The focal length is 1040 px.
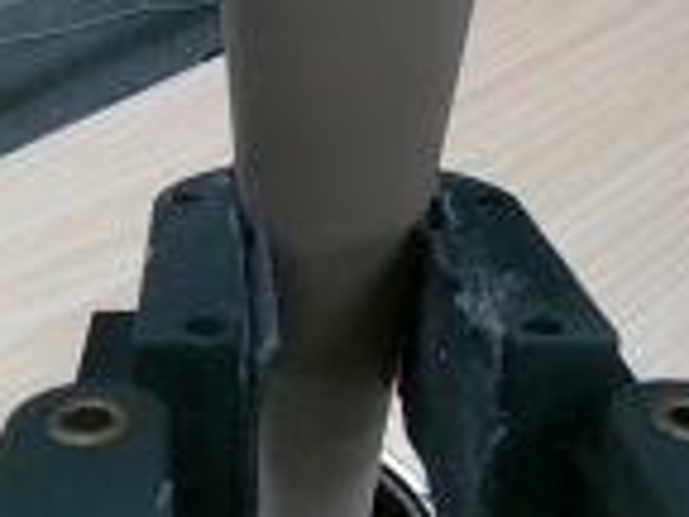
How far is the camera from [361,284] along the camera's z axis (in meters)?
0.099

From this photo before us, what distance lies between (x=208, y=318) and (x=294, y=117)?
0.018m

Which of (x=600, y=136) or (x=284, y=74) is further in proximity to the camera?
(x=600, y=136)

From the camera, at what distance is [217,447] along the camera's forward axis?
0.079m

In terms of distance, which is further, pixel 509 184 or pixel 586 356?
pixel 509 184

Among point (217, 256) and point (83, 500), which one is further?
point (217, 256)

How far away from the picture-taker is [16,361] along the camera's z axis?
0.456 meters

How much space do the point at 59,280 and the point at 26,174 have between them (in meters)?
0.080

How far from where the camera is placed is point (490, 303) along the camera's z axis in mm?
83

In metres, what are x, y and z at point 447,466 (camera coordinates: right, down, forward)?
(0.009, 0.018, 0.092)

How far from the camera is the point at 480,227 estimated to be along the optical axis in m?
0.096

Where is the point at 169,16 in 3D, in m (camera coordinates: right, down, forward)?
(-0.282, -0.389, 1.633)

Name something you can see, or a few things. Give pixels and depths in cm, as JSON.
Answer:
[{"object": "slotted spoon", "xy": [356, 40], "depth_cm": 7.8}]

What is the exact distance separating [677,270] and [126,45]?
1.210 metres

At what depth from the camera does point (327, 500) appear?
0.462 ft

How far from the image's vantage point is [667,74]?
2.074 ft

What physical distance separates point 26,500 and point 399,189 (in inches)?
1.65

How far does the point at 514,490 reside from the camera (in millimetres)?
82
